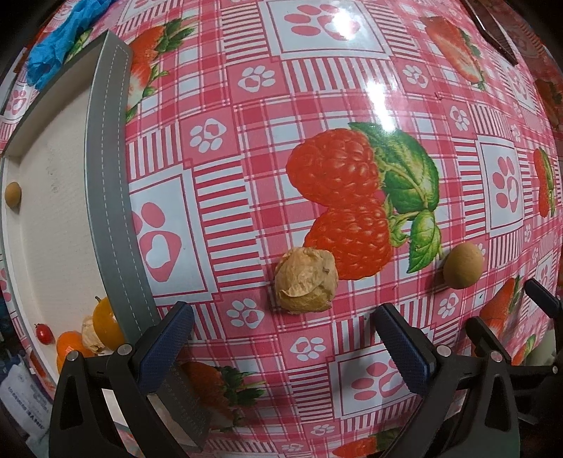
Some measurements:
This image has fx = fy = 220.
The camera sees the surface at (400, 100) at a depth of 3.6 inches.
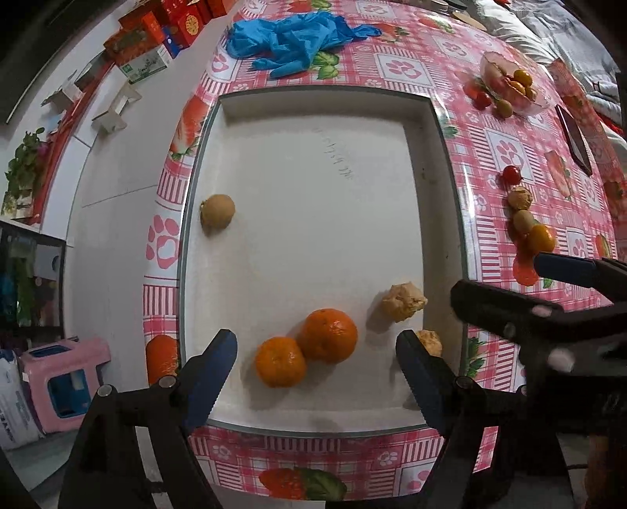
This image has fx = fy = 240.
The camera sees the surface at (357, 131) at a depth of 8.1 inches.
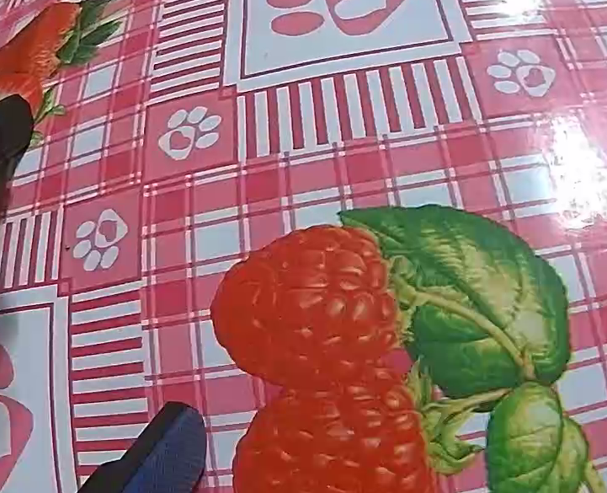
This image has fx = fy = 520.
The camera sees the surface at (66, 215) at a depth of 5.9 inches.
